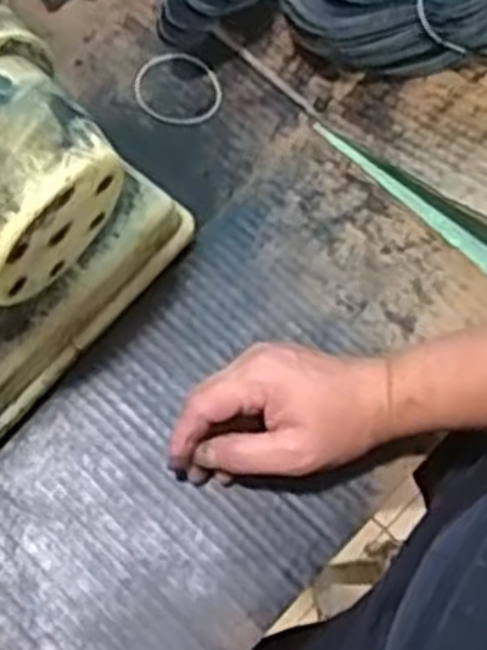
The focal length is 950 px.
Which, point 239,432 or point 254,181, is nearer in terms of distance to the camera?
point 239,432

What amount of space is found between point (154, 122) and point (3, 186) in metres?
0.240

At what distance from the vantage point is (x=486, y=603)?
0.406 m

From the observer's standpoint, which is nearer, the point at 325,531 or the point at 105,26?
the point at 325,531

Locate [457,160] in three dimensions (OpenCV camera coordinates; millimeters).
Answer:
(132, -101, 594)

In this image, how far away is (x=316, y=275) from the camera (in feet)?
1.952

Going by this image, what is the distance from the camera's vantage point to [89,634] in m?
0.524

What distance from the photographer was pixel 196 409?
1.686ft

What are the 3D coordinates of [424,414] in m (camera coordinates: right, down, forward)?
(0.095, 0.048, 0.503)

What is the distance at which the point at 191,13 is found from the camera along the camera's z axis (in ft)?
1.872

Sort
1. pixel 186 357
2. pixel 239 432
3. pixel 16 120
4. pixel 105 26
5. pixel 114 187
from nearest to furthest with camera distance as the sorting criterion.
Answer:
pixel 16 120, pixel 114 187, pixel 239 432, pixel 186 357, pixel 105 26

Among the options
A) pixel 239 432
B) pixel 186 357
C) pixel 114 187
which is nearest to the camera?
pixel 114 187

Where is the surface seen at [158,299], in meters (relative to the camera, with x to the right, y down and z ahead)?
(-0.053, -0.015, 0.585)

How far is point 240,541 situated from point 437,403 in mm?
140

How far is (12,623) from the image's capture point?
52.0 cm

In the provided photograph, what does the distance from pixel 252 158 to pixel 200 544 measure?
9.73 inches

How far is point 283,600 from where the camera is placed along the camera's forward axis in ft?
1.745

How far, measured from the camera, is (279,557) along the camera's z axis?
53.9 cm

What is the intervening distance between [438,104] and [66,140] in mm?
295

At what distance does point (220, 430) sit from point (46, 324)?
114mm

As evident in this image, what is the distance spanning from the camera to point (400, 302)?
1.937ft

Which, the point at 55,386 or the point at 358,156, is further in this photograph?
the point at 358,156

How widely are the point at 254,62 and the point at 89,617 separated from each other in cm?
37.0
